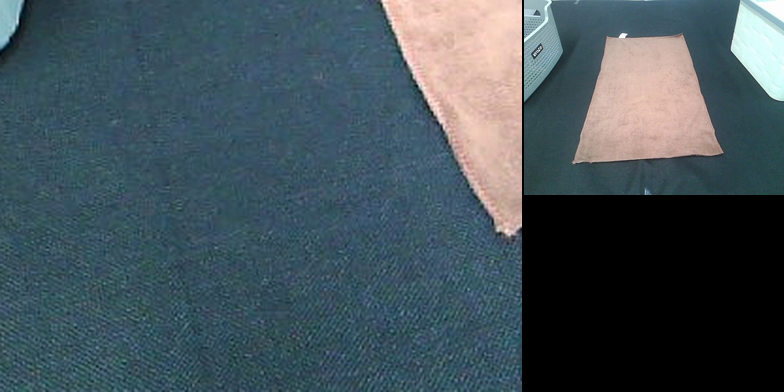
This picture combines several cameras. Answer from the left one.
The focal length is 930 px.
more distant of the surface at x=313, y=355 / the surface at x=392, y=106: surface at x=392, y=106
the surface at x=146, y=311 z distance from camera (inches): 15.2
the surface at x=127, y=48/the surface at x=409, y=284 farther from lens: surface at x=127, y=48
depth at the surface at x=25, y=200 (inches): 16.5
measured depth of the surface at x=219, y=227 (inches): 15.9
the surface at x=313, y=355–the surface at x=409, y=284 distance (inches): 1.9
